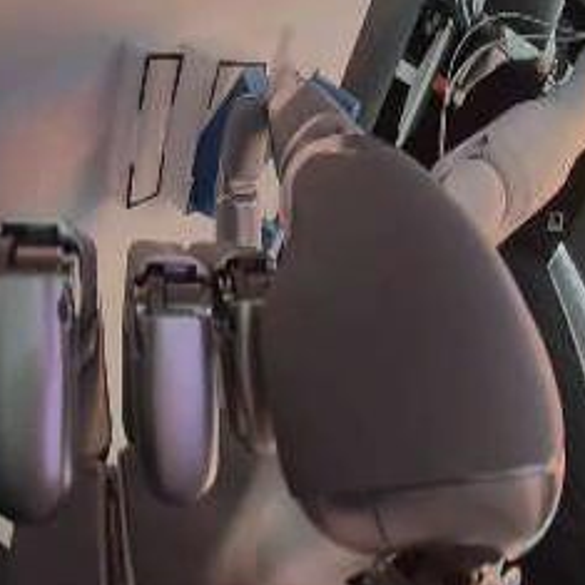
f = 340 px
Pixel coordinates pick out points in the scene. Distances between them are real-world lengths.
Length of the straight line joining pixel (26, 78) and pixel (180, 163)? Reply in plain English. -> 3.1 inches or so.
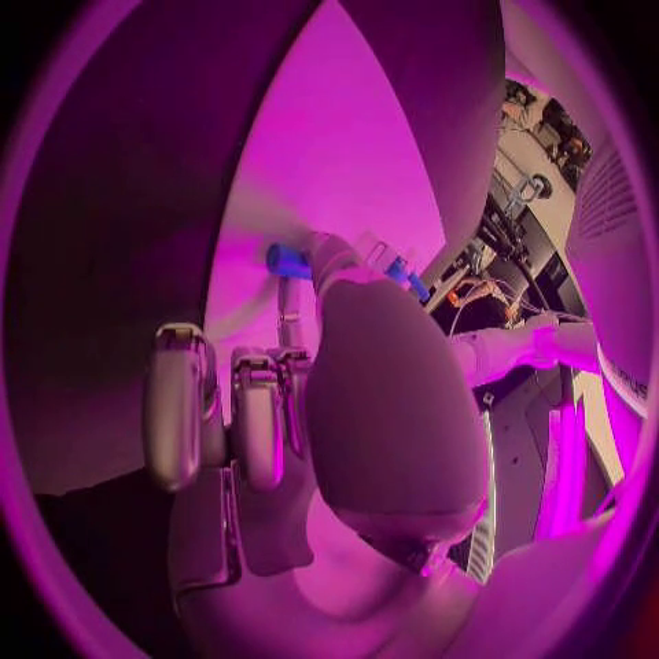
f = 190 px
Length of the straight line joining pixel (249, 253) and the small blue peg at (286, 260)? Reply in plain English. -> 0.8 inches or so.
